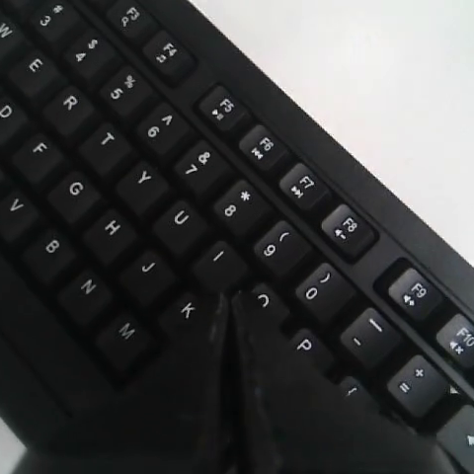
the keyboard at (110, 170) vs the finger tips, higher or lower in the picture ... Higher.
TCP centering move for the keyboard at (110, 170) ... Left 0.039 meters, up 0.031 meters.
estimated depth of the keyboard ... 0.165 meters.
